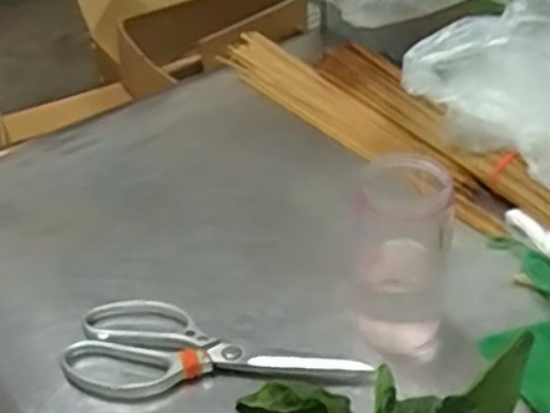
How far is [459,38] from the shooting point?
2.062 ft

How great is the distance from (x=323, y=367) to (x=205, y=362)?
8.7 centimetres

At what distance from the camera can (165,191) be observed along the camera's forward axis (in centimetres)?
75.0

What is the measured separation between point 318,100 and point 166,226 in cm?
32.7

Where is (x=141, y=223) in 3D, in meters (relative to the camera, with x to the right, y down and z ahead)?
(-0.127, 0.017, 0.717)

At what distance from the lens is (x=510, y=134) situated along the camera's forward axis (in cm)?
68.9

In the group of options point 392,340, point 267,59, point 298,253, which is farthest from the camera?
point 267,59

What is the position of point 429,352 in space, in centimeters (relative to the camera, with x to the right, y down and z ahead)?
(11.7, 11.1, 57.6)

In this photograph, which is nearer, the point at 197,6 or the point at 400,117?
the point at 400,117

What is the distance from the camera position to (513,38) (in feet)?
2.093

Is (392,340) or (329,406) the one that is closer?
(329,406)

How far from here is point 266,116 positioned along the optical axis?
2.611 feet

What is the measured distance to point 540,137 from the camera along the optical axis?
0.684m

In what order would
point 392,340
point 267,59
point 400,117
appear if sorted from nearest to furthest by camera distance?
1. point 392,340
2. point 400,117
3. point 267,59

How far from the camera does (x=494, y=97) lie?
678mm

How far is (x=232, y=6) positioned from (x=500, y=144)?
135.6 centimetres

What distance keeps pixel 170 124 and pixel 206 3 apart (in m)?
1.098

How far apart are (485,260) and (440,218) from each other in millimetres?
178

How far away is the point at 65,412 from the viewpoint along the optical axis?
21.42 inches

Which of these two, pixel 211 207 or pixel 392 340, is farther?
pixel 211 207

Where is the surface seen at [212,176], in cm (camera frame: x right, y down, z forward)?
(-6.2, -3.0, 74.8)

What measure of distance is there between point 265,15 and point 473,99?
1.419 metres

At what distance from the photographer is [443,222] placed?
50.9 cm
